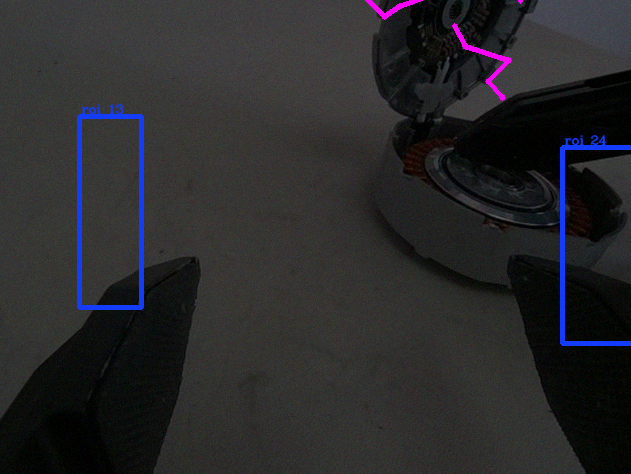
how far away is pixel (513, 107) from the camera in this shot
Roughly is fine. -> 17 centimeters
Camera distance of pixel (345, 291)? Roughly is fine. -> 15 centimeters
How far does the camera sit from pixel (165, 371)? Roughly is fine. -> 8 centimeters
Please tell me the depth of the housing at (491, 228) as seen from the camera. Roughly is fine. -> 15 centimeters
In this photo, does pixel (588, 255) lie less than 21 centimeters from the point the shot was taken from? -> yes
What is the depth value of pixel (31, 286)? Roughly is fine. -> 13 centimeters
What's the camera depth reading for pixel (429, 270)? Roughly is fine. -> 17 centimeters
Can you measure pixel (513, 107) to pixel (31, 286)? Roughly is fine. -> 17 centimeters
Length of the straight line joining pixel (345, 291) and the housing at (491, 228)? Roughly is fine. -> 5 centimeters
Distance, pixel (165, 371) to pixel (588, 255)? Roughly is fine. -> 14 centimeters
